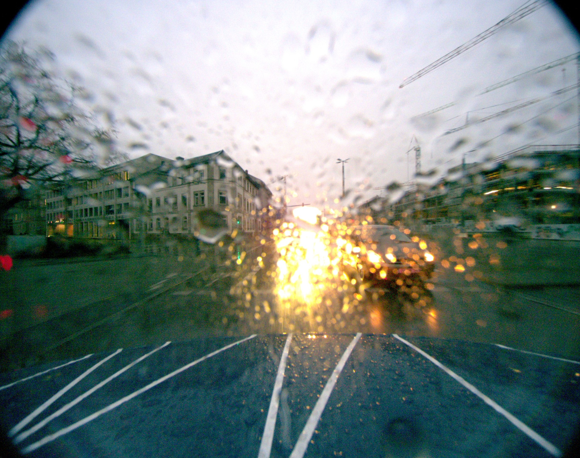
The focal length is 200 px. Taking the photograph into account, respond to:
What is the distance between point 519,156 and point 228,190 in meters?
57.6

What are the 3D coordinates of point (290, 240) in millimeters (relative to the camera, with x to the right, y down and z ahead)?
(-52, 596, 13057)

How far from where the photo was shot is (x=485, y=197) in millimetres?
49422

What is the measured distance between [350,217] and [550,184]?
4487cm

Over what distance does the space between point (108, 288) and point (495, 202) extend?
75.7m

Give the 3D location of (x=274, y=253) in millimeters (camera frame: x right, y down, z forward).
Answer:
(-1146, 1528, 14027)

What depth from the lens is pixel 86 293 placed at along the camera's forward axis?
5.71 meters

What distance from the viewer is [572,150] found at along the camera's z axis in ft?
128

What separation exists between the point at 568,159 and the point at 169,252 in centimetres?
8115

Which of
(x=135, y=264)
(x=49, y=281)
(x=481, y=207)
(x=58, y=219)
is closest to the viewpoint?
(x=49, y=281)

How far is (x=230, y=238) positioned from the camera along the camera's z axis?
32.3 m

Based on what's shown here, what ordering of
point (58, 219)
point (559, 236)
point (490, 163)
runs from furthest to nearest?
point (58, 219) > point (490, 163) > point (559, 236)

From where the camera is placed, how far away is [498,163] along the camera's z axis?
4587 centimetres

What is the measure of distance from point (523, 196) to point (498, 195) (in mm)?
3775

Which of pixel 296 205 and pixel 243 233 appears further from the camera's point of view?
pixel 243 233

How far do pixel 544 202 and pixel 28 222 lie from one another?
158950 millimetres

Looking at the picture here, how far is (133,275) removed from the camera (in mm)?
7710

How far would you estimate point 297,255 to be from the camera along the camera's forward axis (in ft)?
40.6

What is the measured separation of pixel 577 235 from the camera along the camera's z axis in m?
24.7

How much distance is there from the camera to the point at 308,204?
33012 millimetres

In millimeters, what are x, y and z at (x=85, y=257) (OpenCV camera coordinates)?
(-12606, 1608, 12476)

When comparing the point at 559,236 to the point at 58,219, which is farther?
the point at 58,219

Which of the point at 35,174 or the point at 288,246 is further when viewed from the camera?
the point at 35,174
